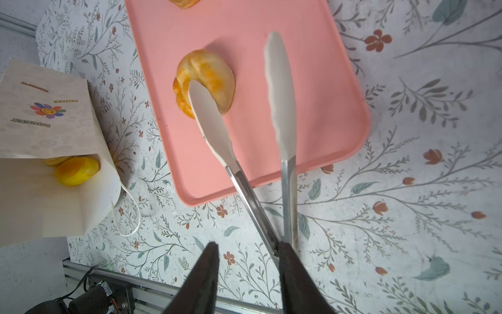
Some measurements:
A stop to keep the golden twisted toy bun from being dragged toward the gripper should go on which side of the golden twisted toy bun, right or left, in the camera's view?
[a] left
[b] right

b

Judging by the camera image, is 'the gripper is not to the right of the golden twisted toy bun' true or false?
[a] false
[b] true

a

